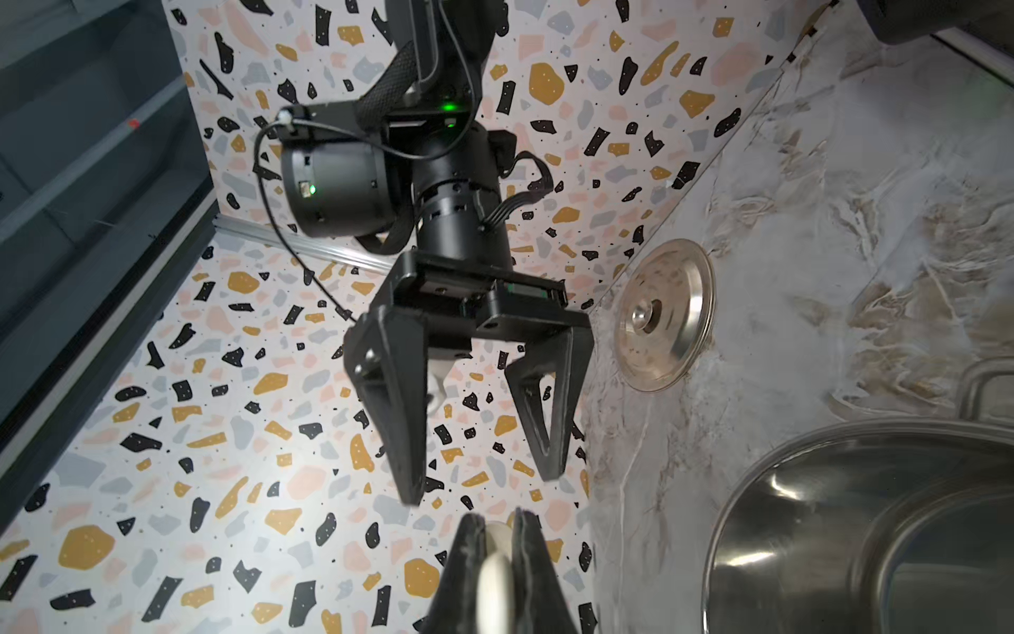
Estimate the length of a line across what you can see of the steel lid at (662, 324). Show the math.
Physical size: about 25.3 cm
Endpoints: (652, 391), (676, 239)
Size in the image = sqrt((676 - 652)^2 + (391 - 239)^2) = 154 px
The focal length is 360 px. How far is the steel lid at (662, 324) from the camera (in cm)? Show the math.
Depth = focal length * physical size / size in the image = 360 * 25.3 / 154 = 59.1 cm
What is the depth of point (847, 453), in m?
0.262
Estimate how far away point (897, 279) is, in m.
0.327
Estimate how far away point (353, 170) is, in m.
0.199
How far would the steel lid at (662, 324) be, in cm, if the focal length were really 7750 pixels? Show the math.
Depth = focal length * physical size / size in the image = 7750 * 25.3 / 154 = 1273.2 cm
